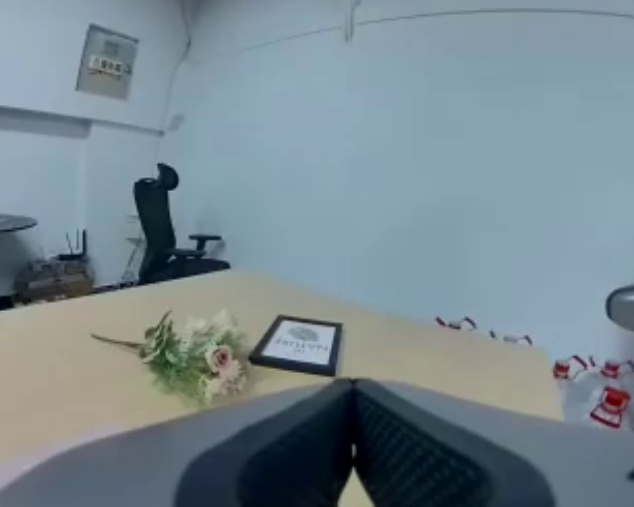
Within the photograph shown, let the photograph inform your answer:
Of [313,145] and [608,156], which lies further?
[313,145]

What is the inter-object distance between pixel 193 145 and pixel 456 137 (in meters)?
2.116

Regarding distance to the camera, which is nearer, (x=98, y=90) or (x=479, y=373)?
(x=479, y=373)

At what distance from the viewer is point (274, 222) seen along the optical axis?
6.875ft

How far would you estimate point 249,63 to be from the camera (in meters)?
2.096

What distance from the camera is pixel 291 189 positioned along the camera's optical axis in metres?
1.992

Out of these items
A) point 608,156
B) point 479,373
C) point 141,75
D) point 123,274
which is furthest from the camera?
point 123,274

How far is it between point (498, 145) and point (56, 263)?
2930 mm

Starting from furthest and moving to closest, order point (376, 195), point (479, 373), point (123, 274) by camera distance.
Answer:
point (123, 274)
point (376, 195)
point (479, 373)

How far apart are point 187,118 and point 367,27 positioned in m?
1.757

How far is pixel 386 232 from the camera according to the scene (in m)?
1.660

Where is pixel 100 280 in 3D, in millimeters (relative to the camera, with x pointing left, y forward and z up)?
(1881, 2464, -258)

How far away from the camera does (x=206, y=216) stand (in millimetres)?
2493

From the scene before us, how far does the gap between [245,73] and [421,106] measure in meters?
1.415

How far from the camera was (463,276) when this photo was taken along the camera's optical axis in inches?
57.39

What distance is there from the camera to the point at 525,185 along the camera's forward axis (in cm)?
123.9

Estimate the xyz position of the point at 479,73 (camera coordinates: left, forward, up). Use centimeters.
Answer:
(-80.2, 127.6, 89.6)

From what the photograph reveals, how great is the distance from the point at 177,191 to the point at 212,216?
0.567 m

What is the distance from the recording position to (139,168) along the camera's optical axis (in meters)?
2.570

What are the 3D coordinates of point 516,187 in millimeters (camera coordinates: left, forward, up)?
(-932, 1262, 301)

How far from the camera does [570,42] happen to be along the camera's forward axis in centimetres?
100.4

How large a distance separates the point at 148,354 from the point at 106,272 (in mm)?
2578

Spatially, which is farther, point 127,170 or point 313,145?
point 127,170
